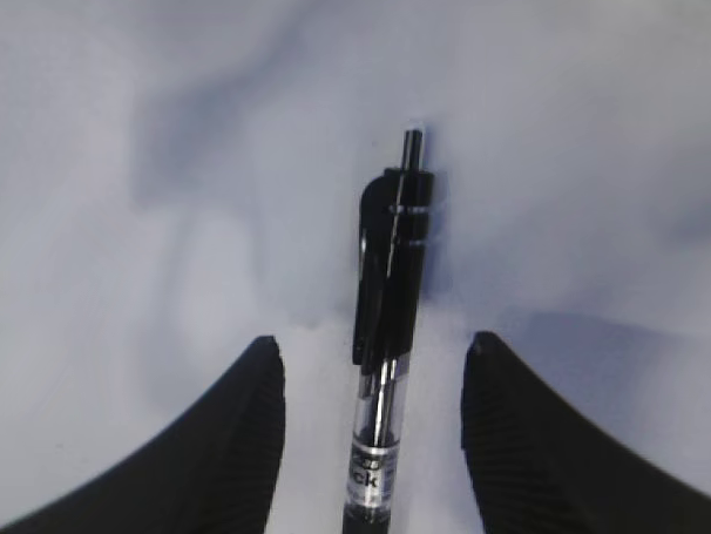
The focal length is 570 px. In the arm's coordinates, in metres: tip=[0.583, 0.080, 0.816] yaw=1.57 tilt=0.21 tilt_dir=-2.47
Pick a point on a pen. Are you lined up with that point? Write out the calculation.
Pen: pixel (393, 210)
Going straight down, the gripper lands at: (374, 324)
Error right in the image ≈ 0.004 m
Error up in the image ≈ 0.027 m
Image right, in the arm's axes = (cos(yaw), sin(yaw)) = (cos(1.57), sin(1.57)) = (0.001, 1.000)
Image up, in the arm's axes = (-sin(yaw), cos(yaw)) = (-1.000, 0.001)
Move = error right × image right + error up × image up = 0.004 × (0.001, 1.000) + 0.027 × (-1.000, 0.001) = (-0.027, 0.004) m
Goal = tip + move = (0.583, 0.080) + (-0.027, 0.004) = (0.556, 0.084) m
Distance to move = √((-0.027)² + 0.004²) = 0.027 m
Lined up (within 0.02 m)? 0.027 ≥ 0.02, so no
